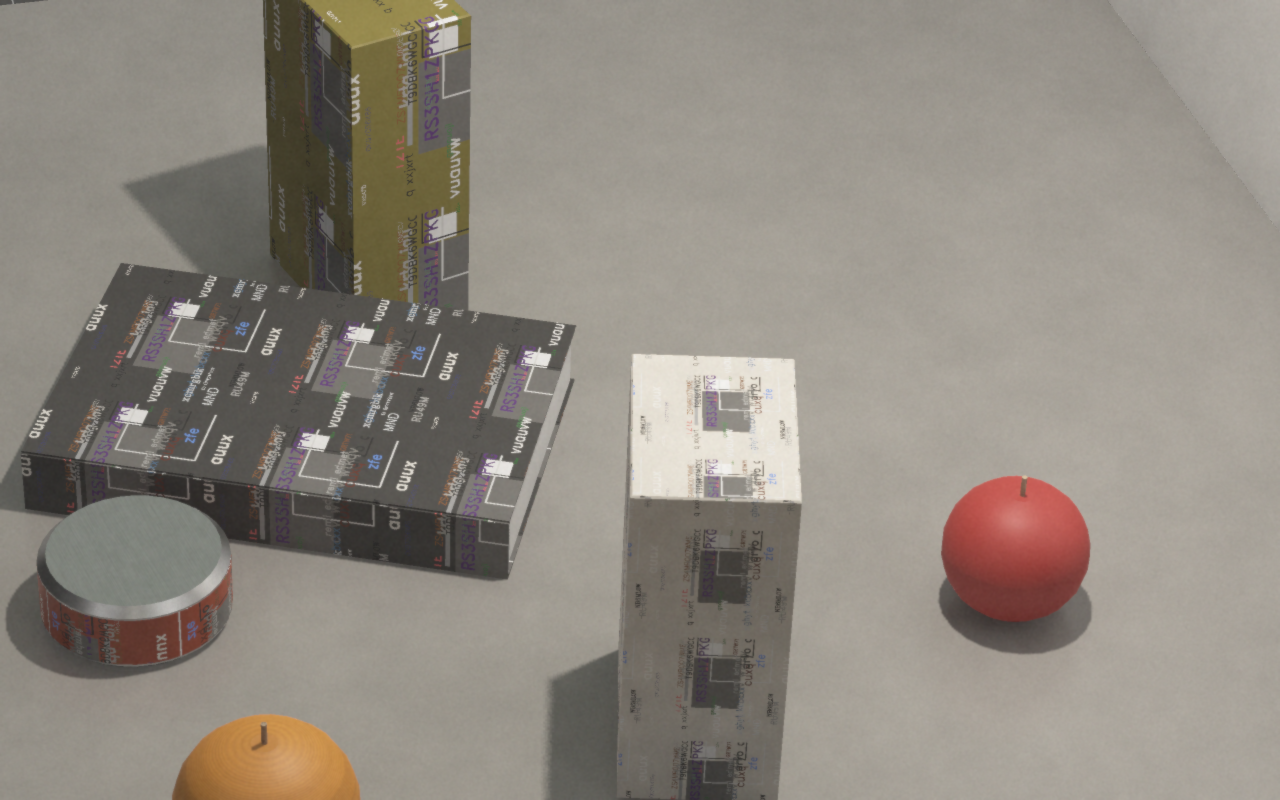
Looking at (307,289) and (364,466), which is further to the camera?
(307,289)

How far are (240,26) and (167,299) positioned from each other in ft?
1.03

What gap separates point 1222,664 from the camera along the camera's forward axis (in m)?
1.61

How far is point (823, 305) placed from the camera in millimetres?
1820

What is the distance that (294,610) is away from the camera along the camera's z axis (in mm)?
1616

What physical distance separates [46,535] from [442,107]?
288 millimetres

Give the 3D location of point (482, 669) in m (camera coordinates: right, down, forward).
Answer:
(-0.069, 0.118, 1.589)

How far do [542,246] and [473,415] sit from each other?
0.19 m

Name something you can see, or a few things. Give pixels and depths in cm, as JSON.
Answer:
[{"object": "box", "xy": [370, 146], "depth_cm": 171.2}]

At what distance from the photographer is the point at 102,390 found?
1.69 metres

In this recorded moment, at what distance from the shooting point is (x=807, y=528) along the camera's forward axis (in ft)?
5.50

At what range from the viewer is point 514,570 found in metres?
1.64

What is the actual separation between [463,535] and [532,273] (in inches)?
9.52

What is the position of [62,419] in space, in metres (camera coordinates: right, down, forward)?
(-0.266, 0.009, 1.667)

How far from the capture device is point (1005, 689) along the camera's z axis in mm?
1591

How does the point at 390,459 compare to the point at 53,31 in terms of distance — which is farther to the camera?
the point at 53,31

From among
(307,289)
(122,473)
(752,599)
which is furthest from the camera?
(307,289)

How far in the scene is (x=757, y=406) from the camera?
4.851 ft
